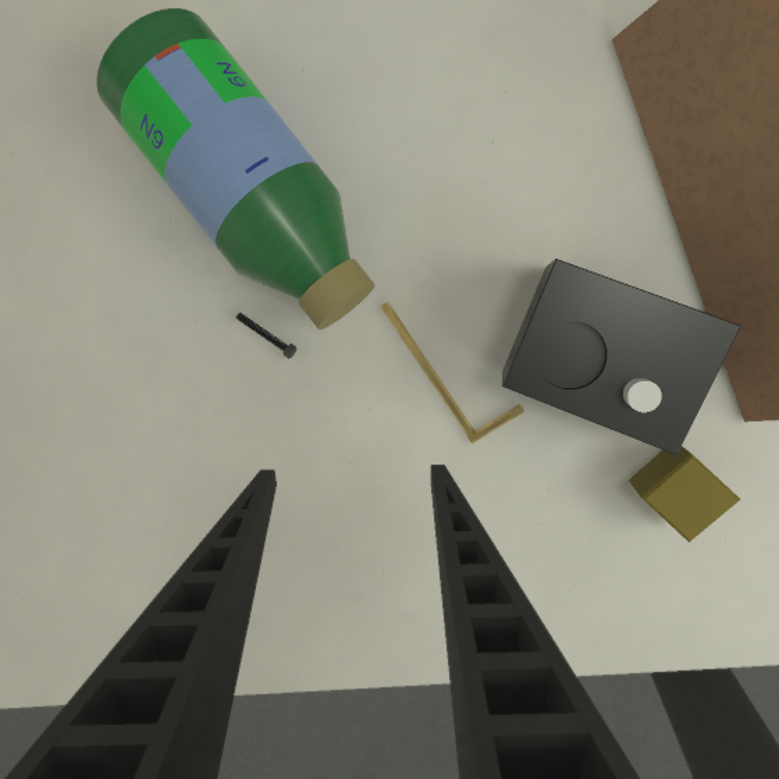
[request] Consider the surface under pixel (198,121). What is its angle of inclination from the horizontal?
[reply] 10 degrees
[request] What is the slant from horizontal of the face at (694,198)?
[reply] 52 degrees
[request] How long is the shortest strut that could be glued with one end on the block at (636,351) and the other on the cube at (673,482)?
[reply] 12 millimetres
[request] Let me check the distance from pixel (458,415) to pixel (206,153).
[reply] 148 millimetres
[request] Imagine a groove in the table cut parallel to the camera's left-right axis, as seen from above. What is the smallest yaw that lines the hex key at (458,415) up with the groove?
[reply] 55 degrees
